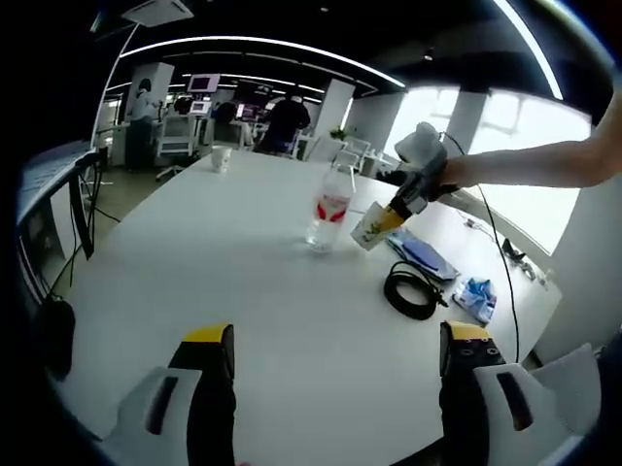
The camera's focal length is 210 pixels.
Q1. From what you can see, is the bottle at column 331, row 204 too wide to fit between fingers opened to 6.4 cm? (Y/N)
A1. N

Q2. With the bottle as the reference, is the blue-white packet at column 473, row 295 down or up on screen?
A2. down

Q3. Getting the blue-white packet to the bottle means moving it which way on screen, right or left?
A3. left

